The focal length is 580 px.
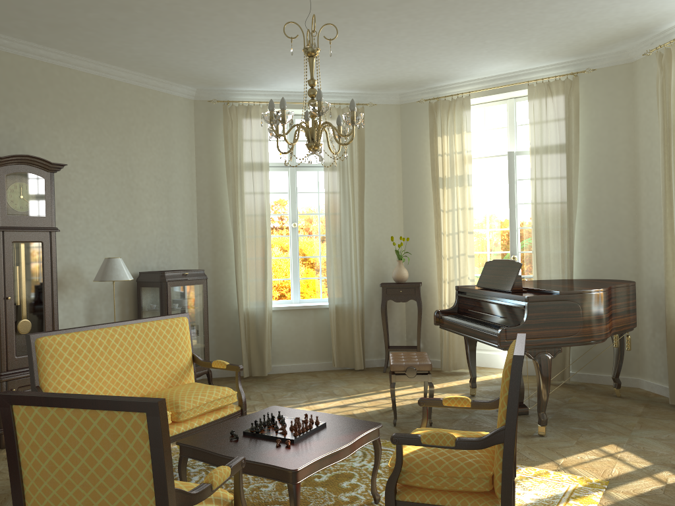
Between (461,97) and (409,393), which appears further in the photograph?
(461,97)

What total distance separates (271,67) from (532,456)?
15.4 feet

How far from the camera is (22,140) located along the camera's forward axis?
5538 millimetres

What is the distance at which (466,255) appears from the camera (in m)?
7.22

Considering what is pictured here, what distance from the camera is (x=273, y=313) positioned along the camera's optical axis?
24.6 ft

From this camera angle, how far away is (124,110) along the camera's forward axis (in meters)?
6.47

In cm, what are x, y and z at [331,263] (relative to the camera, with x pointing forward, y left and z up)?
(747, 8, -14)

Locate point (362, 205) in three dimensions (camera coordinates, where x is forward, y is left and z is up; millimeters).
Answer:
(7538, -327, 616)

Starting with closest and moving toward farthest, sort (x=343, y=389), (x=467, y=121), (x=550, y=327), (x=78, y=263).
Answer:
(x=550, y=327) < (x=78, y=263) < (x=343, y=389) < (x=467, y=121)

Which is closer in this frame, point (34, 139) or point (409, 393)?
point (34, 139)

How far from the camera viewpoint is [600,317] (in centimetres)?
488

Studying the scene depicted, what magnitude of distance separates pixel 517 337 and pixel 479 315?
8.38 feet

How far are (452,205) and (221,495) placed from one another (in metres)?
5.38

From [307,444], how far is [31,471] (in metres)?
1.49

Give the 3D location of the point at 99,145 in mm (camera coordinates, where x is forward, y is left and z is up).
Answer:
(6208, 2531, 1145)

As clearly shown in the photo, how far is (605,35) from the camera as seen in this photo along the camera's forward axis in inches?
225

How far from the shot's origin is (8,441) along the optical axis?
2.13 m

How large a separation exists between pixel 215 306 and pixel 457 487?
5134 mm

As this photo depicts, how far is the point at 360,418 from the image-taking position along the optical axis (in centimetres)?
544

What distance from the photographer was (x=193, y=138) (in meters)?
7.30

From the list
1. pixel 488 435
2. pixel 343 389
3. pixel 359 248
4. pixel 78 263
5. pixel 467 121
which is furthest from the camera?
pixel 359 248

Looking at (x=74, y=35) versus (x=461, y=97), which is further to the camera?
(x=461, y=97)

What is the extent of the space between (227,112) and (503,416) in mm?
5611
